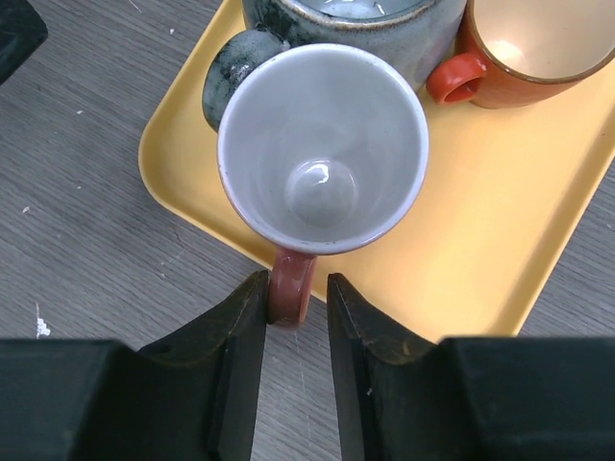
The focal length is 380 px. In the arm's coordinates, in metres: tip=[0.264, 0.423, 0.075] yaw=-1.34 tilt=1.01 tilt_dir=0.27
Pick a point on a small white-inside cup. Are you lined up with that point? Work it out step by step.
Small white-inside cup: at (545, 38)
Spot straight below the gripper: (296, 280)
Error right in the image ≈ 0.120 m
Error up in the image ≈ 0.119 m
Image right, in the arm's axes = (cos(yaw), sin(yaw)) = (cos(-1.34), sin(-1.34)) = (0.229, -0.973)
Image up, in the arm's axes = (-sin(yaw), cos(yaw)) = (0.973, 0.229)
Move = error right · image right + error up · image up = 0.120 · (0.229, -0.973) + 0.119 · (0.973, 0.229) = (0.143, -0.090) m
Target = tip + move = (0.264, 0.423) + (0.143, -0.090) = (0.407, 0.333) m
Length of the move = √(0.143² + (-0.090)²) = 0.169 m
Lined up (within 0.02 m)? 0.169 ≥ 0.02, so no
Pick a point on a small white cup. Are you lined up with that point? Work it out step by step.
Small white cup: at (323, 136)
Spot straight below the gripper: (296, 280)
Error right in the image ≈ 0.011 m
Error up in the image ≈ 0.060 m
Image right, in the arm's axes = (cos(yaw), sin(yaw)) = (cos(-1.34), sin(-1.34)) = (0.229, -0.973)
Image up, in the arm's axes = (-sin(yaw), cos(yaw)) = (0.973, 0.229)
Move = error right · image right + error up · image up = 0.011 · (0.229, -0.973) + 0.060 · (0.973, 0.229) = (0.061, 0.003) m
Target = tip + move = (0.264, 0.423) + (0.061, 0.003) = (0.325, 0.426) m
Length of the move = √(0.061² + 0.003²) = 0.061 m
Lined up (within 0.02 m)? 0.061 ≥ 0.02, so no
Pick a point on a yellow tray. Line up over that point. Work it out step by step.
Yellow tray: at (466, 263)
Spot straight below the gripper: (296, 280)
Error right in the image ≈ 0.085 m
Error up in the image ≈ 0.009 m
Image right, in the arm's axes = (cos(yaw), sin(yaw)) = (cos(-1.34), sin(-1.34)) = (0.229, -0.973)
Image up, in the arm's axes = (-sin(yaw), cos(yaw)) = (0.973, 0.229)
Move = error right · image right + error up · image up = 0.085 · (0.229, -0.973) + 0.009 · (0.973, 0.229) = (0.028, -0.081) m
Target = tip + move = (0.264, 0.423) + (0.028, -0.081) = (0.292, 0.342) m
Length of the move = √(0.028² + (-0.081)²) = 0.086 m
Already lined up (within 0.02 m)? 0.086 ≥ 0.02, so no
